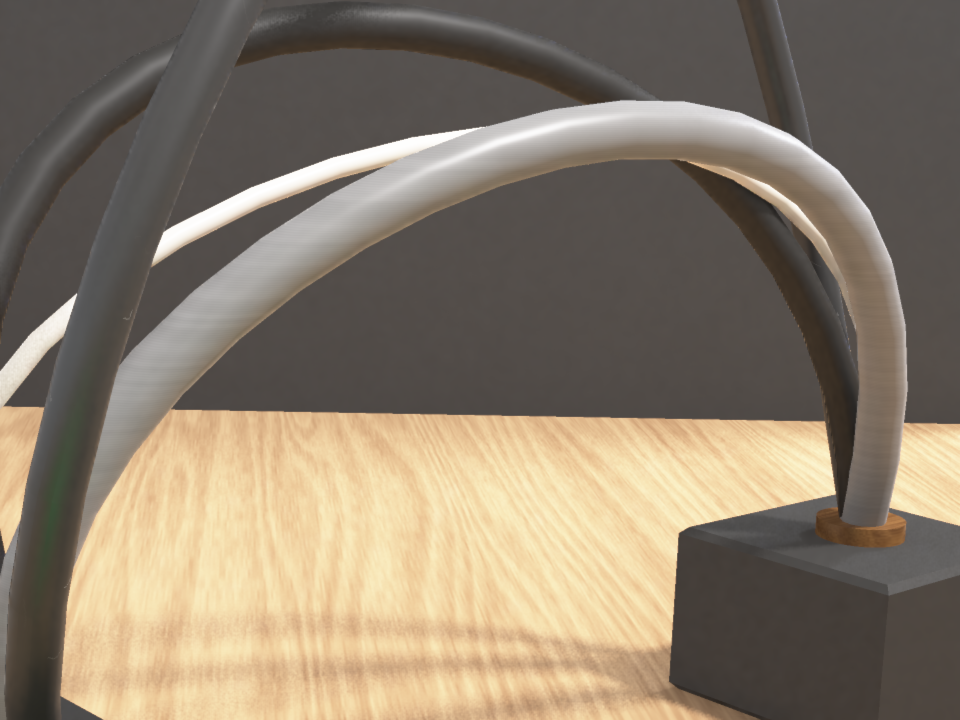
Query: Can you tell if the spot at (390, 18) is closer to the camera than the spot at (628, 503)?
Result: yes
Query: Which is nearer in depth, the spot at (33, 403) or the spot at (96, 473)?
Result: The spot at (33, 403) and the spot at (96, 473) differ in depth, and the closer of them is the spot at (96, 473).
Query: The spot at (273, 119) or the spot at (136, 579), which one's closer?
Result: Comparing the spot at (136, 579) with the spot at (273, 119), the nearer to the camera is the spot at (136, 579).
